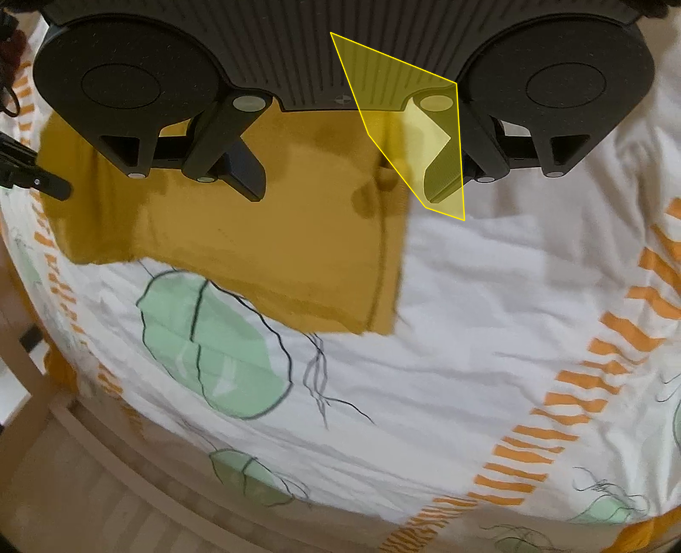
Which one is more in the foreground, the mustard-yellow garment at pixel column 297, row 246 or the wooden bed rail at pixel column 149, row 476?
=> The mustard-yellow garment sits closer.
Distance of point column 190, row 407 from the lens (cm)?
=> Close to 47.2 cm.
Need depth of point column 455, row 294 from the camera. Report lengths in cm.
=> 22.2 cm, roughly.
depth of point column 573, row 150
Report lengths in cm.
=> That's 7.2 cm.
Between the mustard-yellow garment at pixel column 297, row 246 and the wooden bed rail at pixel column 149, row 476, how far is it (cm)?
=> Straight line: 109.0 cm.
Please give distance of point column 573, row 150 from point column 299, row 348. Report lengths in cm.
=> They're about 30.1 cm apart.
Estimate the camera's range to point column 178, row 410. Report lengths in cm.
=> Somewhere near 49.0 cm.
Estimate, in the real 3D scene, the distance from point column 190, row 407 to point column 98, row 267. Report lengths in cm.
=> They're about 28.4 cm apart.
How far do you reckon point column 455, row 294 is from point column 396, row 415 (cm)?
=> Just about 17.9 cm.
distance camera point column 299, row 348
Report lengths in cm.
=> Estimated at 32.3 cm.
